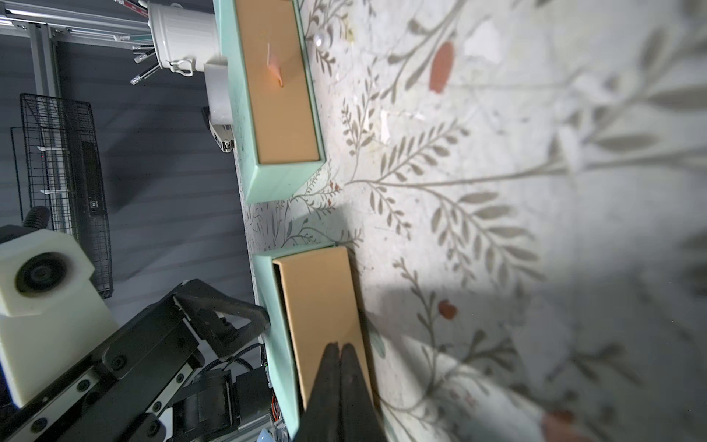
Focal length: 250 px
Q: Depth estimate for the surface at x=448, y=407, please. Use centimeters. Reply in plain English.
A: The surface at x=448, y=407 appears at a camera distance of 7.6 cm.
Q: Between the surface at x=171, y=270 and the surface at x=435, y=140, what's the distance (centimeters)? Reply in plain English.
A: Measured in 3D, the distance from the surface at x=171, y=270 to the surface at x=435, y=140 is 76.6 cm.
Q: depth from camera for the surface at x=435, y=140
Use centimeters. Reply in plain English.
A: The scene depth at the surface at x=435, y=140 is 6.7 cm.
